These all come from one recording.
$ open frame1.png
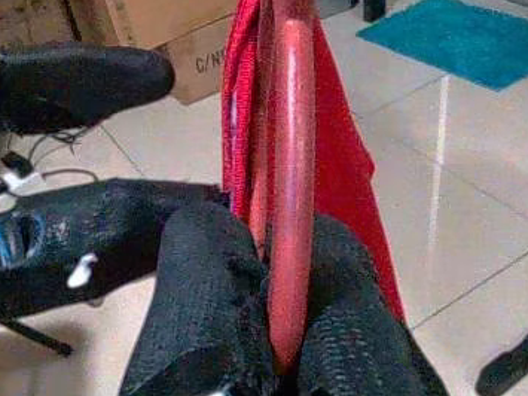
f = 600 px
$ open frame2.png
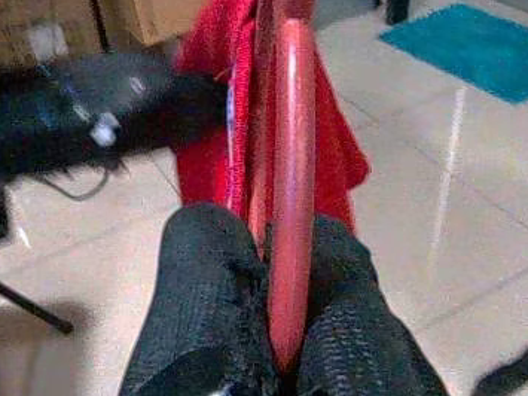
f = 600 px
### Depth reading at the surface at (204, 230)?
Close to 8.1cm.

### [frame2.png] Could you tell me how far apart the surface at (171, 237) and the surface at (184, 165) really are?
Straight line: 11.0cm.

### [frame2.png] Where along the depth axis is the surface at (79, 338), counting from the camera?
Its depth is about 108.8cm.

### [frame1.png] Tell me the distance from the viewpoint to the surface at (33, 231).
Depth: 12.6cm.

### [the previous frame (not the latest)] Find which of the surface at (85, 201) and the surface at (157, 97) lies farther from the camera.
I'd go with the surface at (157, 97).

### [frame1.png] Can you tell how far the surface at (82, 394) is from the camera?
It's roughly 104.0cm from the lens.

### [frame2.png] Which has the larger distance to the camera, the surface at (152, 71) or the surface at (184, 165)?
I'd go with the surface at (184, 165).

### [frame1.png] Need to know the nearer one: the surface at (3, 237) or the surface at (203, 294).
It's the surface at (203, 294).

